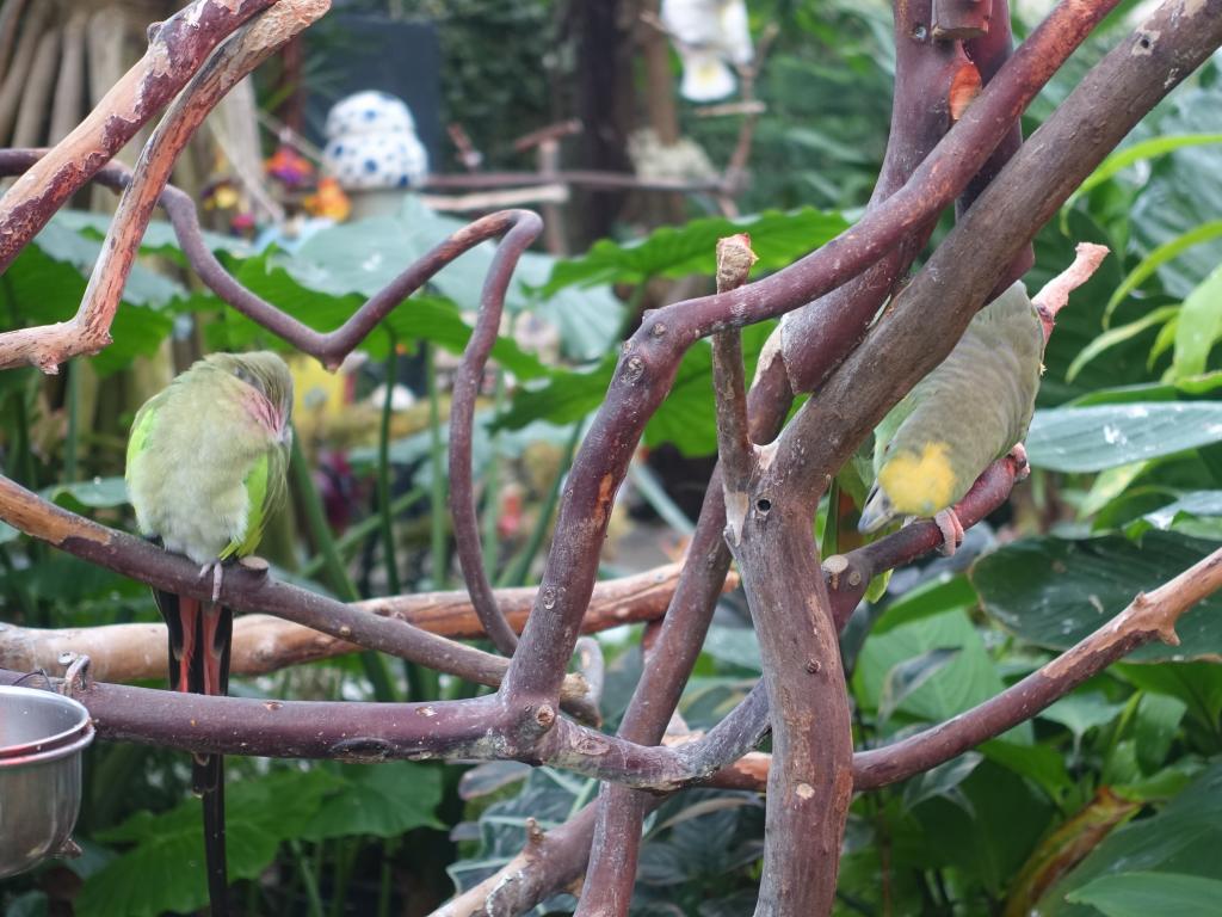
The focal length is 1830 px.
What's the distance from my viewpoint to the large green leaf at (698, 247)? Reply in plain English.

The depth at the large green leaf at (698, 247) is 199 centimeters.

